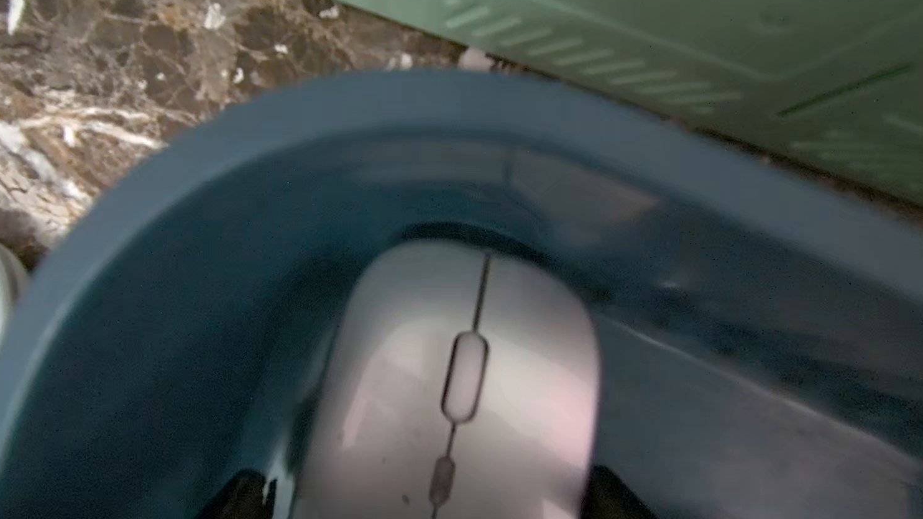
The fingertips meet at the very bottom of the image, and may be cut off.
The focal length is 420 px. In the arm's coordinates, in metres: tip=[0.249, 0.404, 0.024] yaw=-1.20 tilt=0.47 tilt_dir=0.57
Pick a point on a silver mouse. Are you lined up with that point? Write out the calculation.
Silver mouse: pixel (445, 399)
Going straight down, the gripper lands at: (419, 495)
Error right in the image ≈ 0.006 m
Error up in the image ≈ 0.026 m
Image right, in the arm's axes = (cos(yaw), sin(yaw)) = (cos(-1.20), sin(-1.20)) = (0.362, -0.932)
Image up, in the arm's axes = (-sin(yaw), cos(yaw)) = (0.932, 0.362)
Move = error right · image right + error up · image up = 0.006 · (0.362, -0.932) + 0.026 · (0.932, 0.362) = (0.026, 0.004) m
Goal = tip + move = (0.249, 0.404) + (0.026, 0.004) = (0.275, 0.408) m
Distance to move = √(0.026² + 0.004²) = 0.026 m
Lined up (within 0.02 m)? 0.026 ≥ 0.02, so no
